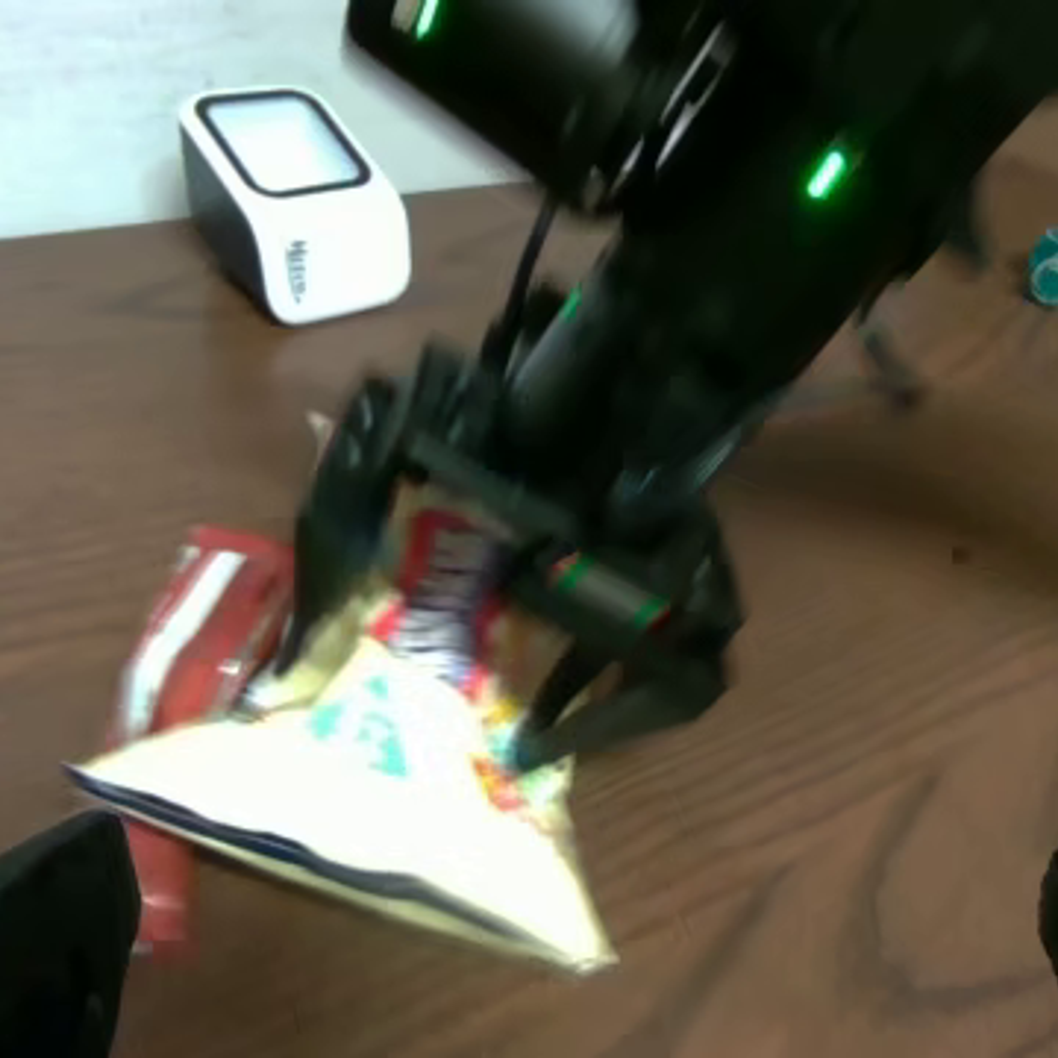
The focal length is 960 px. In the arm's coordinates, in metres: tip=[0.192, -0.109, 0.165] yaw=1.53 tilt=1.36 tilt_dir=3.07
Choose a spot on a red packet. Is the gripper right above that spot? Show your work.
Red packet: pixel (213, 627)
Spot straight below the gripper: below the image
Offset right in the image ≈ -0.106 m
Offset up in the image ≈ 0.183 m
Image right, in the arm's axes = (cos(yaw), sin(yaw)) = (cos(1.53), sin(1.53)) = (0.041, 0.999)
Image up, in the arm's axes = (-sin(yaw), cos(yaw)) = (-0.999, 0.041)
Move = offset right × image right + offset up × image up = -0.106 × (0.041, 0.999) + 0.183 × (-0.999, 0.041) = (-0.187, -0.098) m
Goal = tip + move = (0.192, -0.109) + (-0.187, -0.098) = (0.005, -0.207) m
Distance to move = √((-0.187)² + (-0.098)²) = 0.211 m
Lined up (within 0.02 m)? 0.211 ≥ 0.02, so no
